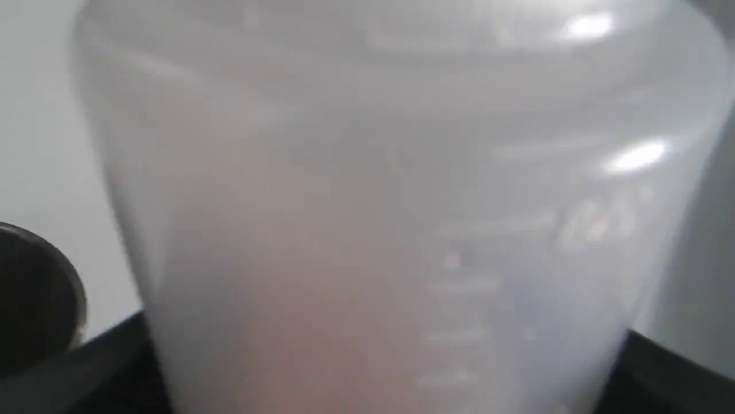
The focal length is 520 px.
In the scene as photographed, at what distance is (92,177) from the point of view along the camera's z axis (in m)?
0.402

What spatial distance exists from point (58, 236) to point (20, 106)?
0.407 ft

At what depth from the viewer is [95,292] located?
0.349 metres

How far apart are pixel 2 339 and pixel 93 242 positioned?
150 millimetres

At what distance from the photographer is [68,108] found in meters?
0.432

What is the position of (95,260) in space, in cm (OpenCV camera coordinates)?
(-19.1, 5.7, 36.3)

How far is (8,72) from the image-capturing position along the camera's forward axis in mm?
423

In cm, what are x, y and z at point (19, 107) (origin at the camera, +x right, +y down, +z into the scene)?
(-27.4, -5.4, 40.8)

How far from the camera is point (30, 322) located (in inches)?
8.92

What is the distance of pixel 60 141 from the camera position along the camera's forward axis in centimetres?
40.8

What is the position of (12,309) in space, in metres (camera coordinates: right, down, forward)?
(-0.157, 0.058, 0.230)

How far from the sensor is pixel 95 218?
0.383m

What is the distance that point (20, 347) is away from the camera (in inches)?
8.86

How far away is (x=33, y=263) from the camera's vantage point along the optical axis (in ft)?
0.737

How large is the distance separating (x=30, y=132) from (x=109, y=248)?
0.114m

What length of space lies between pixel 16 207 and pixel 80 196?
0.135 ft

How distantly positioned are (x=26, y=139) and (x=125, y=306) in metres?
0.153
